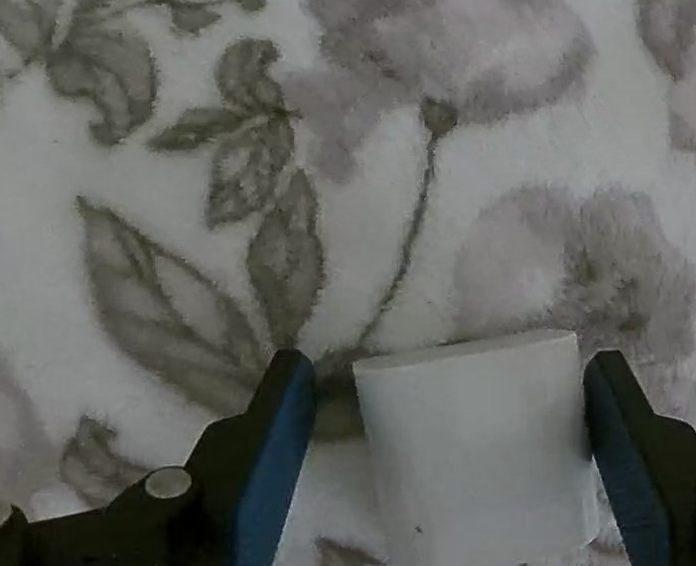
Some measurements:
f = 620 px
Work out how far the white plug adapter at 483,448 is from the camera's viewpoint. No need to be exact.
approximately 11 cm
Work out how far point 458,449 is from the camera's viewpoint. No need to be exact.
approximately 11 cm
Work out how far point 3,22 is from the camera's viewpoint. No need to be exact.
approximately 13 cm
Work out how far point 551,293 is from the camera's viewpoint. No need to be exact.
approximately 13 cm
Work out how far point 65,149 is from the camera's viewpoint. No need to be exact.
approximately 13 cm
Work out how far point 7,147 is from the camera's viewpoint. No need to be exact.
approximately 13 cm
